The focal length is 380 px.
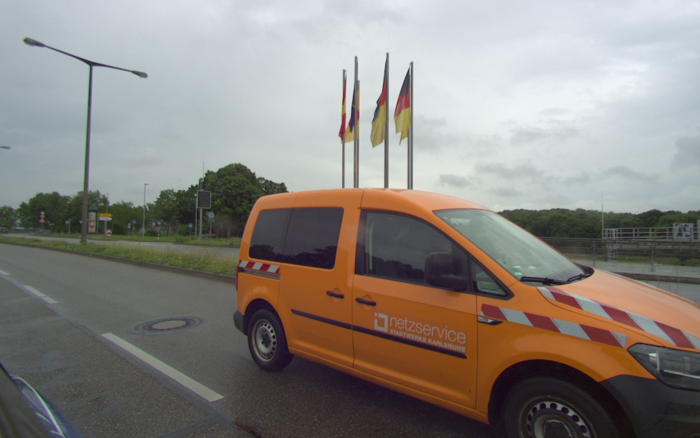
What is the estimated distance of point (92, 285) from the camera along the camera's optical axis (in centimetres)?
892

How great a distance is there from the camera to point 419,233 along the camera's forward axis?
4469mm

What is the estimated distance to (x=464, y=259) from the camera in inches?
148

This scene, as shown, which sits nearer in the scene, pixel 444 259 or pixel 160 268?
pixel 444 259

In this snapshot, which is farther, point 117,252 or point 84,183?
point 84,183

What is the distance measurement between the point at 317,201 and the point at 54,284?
28.5ft

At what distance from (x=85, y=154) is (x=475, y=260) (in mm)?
22860

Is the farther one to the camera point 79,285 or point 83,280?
point 83,280

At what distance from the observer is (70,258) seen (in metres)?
16.4

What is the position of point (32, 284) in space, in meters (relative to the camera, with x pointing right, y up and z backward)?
(-7.54, -1.52, -9.16)

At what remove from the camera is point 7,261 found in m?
15.2

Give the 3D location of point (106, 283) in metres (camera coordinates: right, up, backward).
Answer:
(-5.84, -1.51, -9.25)

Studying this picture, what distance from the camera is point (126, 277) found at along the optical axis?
33.5 feet

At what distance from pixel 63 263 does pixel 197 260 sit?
5.96 meters

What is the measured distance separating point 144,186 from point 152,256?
52.6 m

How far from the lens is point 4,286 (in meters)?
8.84

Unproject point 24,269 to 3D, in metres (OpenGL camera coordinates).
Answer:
(-10.17, -1.55, -12.02)

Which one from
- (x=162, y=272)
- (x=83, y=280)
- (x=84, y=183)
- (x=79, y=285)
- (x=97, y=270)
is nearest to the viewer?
(x=79, y=285)

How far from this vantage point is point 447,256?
12.2 ft

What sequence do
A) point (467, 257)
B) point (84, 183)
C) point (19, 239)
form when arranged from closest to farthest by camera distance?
point (467, 257) < point (84, 183) < point (19, 239)

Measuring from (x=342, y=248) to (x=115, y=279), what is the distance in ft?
26.8

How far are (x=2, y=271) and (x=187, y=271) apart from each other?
616cm

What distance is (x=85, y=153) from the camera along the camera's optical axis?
20.5 meters
